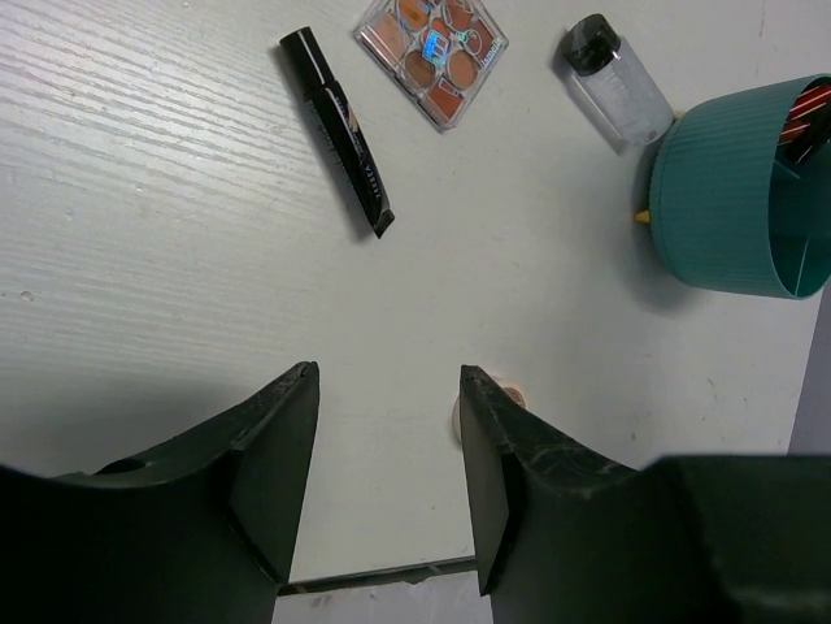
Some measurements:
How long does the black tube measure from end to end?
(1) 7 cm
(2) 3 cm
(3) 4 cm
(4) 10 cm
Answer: (4)
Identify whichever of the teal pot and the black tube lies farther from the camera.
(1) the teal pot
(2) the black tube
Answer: (1)
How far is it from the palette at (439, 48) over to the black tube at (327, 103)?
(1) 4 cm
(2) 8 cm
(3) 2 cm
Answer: (2)
